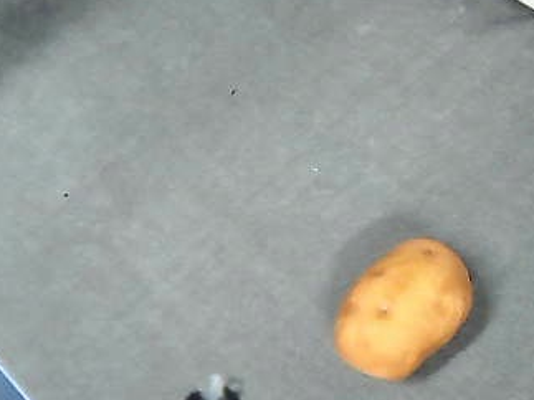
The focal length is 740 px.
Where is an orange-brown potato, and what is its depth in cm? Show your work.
Position in the image: (409, 304)
Opposite edges: (350, 363), (459, 254)
Size in pixels = √((459 - 350)² + (363 - 254)²) = 154 px
Real size ≈ 9.1 cm
Distance = focal length × real size / size in pixels = 740 × 9.1 / 154 = 43.7 cm
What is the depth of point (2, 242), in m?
0.535
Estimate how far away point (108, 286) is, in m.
0.511
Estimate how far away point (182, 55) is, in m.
0.570
